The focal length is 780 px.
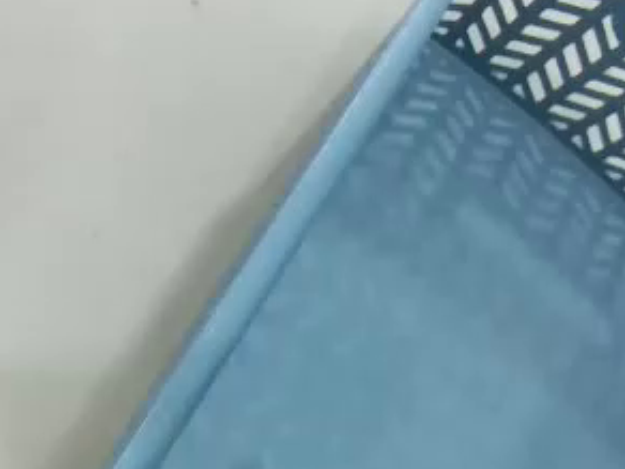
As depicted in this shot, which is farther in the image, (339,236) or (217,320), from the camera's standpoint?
(339,236)

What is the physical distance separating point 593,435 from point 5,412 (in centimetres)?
22.5

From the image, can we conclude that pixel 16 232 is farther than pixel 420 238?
No

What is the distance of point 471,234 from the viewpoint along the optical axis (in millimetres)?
296

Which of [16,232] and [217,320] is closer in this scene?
[217,320]

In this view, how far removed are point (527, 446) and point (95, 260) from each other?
0.570 ft

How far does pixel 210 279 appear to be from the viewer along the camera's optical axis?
26.1cm

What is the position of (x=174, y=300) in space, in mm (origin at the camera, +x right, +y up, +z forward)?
(-46, -22, 255)

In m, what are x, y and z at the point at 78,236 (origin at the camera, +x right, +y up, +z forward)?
(-0.077, 0.000, 0.249)

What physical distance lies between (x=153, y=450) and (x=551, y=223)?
0.231 m

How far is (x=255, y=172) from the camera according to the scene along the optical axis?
0.908 ft

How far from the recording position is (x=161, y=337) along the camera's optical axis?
25.0cm

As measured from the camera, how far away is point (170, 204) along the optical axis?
262mm

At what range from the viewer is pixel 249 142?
27.9cm

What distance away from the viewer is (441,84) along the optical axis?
12.16 inches

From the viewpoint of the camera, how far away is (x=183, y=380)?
0.126 meters

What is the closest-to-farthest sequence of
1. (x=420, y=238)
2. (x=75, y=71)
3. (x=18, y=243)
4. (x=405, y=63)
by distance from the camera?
(x=405, y=63) → (x=18, y=243) → (x=75, y=71) → (x=420, y=238)

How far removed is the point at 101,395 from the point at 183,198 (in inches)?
2.86

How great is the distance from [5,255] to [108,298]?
37 millimetres

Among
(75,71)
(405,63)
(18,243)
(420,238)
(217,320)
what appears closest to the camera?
(217,320)

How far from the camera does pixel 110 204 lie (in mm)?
255

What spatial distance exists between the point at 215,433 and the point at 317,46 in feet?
0.501

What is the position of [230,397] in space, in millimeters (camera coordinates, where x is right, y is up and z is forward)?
(-26, -53, 249)
